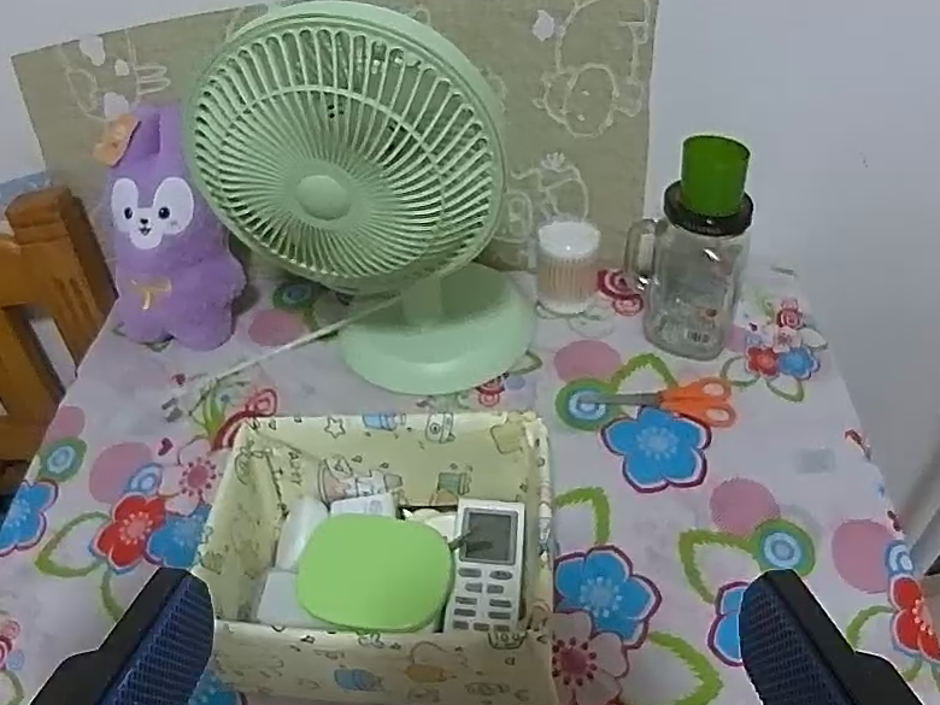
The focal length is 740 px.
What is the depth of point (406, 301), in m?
0.631
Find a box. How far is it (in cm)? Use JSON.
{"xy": [435, 458], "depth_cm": 47.0}
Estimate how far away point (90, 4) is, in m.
0.538
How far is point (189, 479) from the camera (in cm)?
55.7
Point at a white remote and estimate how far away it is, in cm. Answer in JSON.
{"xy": [489, 534], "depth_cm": 46.0}
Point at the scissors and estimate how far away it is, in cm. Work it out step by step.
Position in the image: (697, 398)
Endpoints: (606, 402), (730, 402)
Size in the image = 730 − 606 = 124 px
Actual size ≈ 10.4 cm
Depth = focal length × actual size ÷ size in the image = 740 × 10.4 ÷ 124 = 62.1 cm
